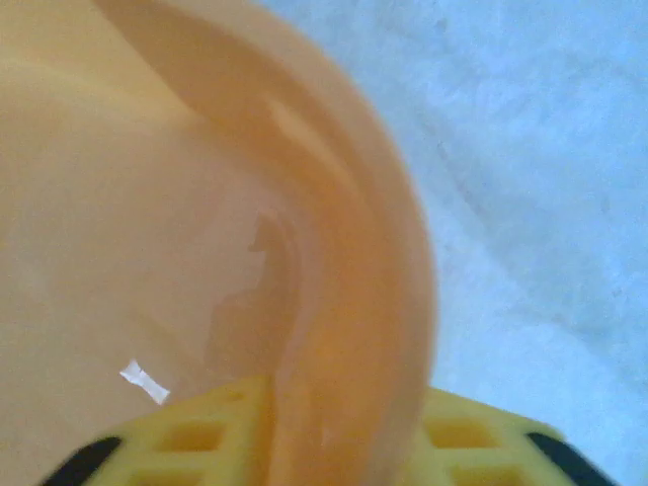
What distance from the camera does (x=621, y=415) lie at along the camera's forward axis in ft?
0.419

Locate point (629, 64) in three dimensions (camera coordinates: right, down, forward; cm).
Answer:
(9.8, -5.7, 12.4)

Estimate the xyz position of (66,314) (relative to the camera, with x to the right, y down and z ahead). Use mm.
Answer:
(-80, 22, 125)

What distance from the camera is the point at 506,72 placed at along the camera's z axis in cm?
12.4

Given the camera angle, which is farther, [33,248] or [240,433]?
[33,248]

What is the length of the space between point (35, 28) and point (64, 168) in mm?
43

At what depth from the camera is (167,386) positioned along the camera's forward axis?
0.125 meters

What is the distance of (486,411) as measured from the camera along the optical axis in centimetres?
7.0

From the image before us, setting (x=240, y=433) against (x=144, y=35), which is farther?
(x=144, y=35)

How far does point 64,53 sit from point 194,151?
0.050m

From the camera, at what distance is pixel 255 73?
122 mm

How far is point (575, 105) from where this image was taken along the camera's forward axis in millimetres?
124

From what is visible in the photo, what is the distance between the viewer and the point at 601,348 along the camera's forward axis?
0.416 feet

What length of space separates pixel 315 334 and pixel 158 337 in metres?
0.049

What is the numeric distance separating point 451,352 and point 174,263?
92 mm

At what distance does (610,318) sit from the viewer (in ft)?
0.416

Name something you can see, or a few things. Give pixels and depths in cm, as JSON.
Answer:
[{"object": "tub", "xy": [153, 252], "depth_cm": 12.4}]
